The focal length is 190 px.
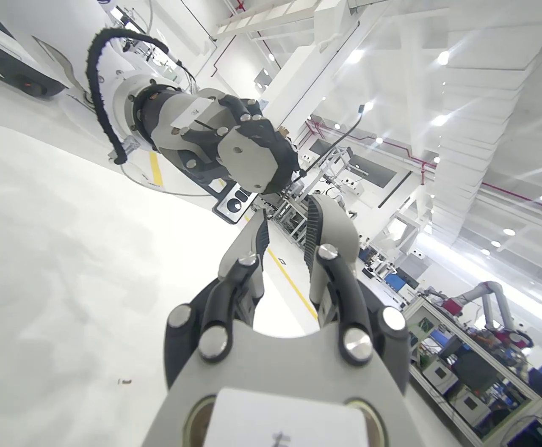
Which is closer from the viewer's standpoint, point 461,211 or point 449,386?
point 449,386

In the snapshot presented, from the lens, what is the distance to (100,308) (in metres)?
0.227

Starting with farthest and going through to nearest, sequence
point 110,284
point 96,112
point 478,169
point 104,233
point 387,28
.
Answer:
point 478,169 > point 387,28 > point 104,233 > point 110,284 > point 96,112

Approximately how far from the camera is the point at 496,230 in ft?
19.543

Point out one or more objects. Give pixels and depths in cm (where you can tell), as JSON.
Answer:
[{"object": "white table", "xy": [63, 262], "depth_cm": 23.9}, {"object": "thin black zip tie", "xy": [340, 139]}]

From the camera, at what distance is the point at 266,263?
2.354 metres

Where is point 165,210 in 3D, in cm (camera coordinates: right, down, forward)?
(-31.9, 0.4, 49.3)

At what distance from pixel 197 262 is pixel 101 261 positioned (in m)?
0.167

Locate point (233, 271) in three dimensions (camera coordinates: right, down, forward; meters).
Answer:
(-0.023, 0.027, 0.082)

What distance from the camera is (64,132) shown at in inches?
65.64

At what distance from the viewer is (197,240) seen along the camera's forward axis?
483 mm

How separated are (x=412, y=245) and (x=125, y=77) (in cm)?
836.6

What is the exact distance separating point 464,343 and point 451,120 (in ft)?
16.054

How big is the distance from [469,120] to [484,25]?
1.814 metres

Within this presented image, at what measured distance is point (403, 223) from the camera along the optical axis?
6806 millimetres

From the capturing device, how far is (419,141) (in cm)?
579.7

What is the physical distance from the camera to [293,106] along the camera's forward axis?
4881mm

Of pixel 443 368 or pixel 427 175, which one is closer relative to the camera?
pixel 443 368
